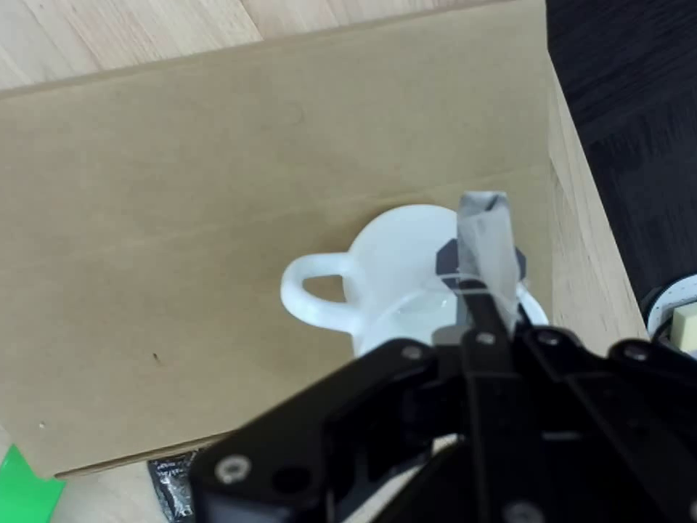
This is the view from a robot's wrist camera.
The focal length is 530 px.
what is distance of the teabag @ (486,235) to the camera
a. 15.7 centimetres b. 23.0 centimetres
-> a
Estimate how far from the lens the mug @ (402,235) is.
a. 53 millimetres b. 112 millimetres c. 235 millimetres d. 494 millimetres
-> c
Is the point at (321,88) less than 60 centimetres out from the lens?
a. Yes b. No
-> a
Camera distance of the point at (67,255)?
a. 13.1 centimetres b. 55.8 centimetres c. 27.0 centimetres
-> c
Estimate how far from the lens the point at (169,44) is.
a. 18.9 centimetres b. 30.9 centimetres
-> b
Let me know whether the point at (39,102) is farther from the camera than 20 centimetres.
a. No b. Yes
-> b
